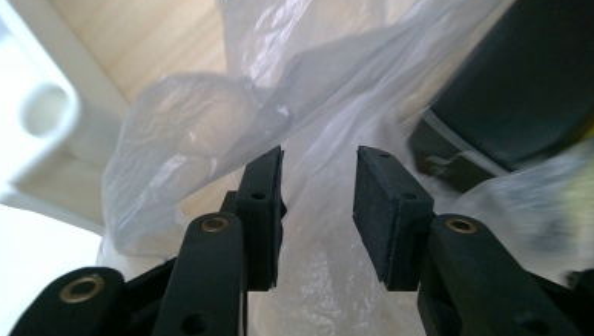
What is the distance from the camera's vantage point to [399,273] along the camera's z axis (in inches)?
3.22

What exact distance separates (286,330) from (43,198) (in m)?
0.105

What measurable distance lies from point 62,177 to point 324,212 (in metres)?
0.098

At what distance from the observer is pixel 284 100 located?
163 millimetres

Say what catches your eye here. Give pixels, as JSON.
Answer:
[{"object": "black box", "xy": [531, 75]}]

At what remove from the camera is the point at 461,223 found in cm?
7.4

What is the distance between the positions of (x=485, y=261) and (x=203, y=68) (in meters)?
0.164

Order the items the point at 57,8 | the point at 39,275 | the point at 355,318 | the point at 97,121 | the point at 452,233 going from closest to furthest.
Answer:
the point at 452,233, the point at 97,121, the point at 355,318, the point at 39,275, the point at 57,8

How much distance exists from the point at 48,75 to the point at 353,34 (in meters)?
0.130

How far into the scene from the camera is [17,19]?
0.333ft

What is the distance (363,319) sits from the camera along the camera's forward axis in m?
0.141

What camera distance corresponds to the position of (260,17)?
7.18 inches

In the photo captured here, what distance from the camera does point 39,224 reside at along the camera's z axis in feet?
0.577

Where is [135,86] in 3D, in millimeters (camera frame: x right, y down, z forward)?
(-90, -45, 186)

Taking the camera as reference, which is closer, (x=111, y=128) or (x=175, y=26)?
(x=111, y=128)

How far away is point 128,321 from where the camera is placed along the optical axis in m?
0.061

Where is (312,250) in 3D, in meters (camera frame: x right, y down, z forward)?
(0.007, 0.037, 0.146)

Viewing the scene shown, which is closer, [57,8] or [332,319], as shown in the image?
[332,319]
